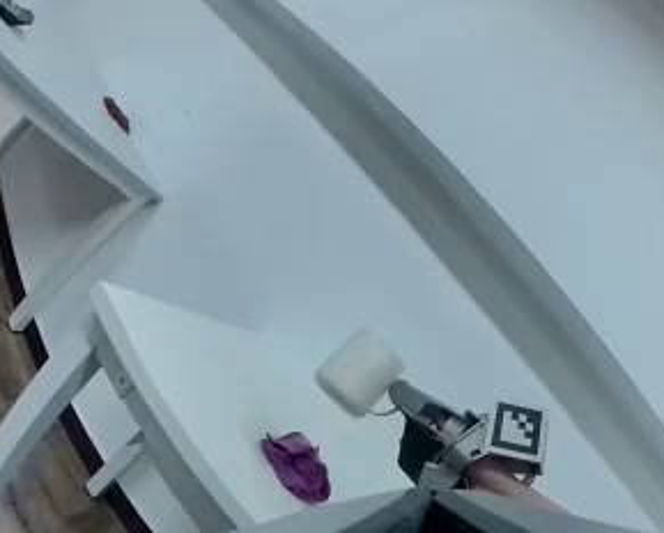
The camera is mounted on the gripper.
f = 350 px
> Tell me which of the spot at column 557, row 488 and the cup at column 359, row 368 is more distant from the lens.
the spot at column 557, row 488
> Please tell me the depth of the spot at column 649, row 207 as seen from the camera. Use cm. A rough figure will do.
79cm
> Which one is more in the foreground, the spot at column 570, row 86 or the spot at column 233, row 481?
the spot at column 233, row 481
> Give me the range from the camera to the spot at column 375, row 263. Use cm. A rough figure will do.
101cm
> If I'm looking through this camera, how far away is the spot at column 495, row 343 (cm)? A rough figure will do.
89cm
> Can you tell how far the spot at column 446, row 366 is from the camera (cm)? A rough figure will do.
89cm
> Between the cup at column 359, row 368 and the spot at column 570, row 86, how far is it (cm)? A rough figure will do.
121cm
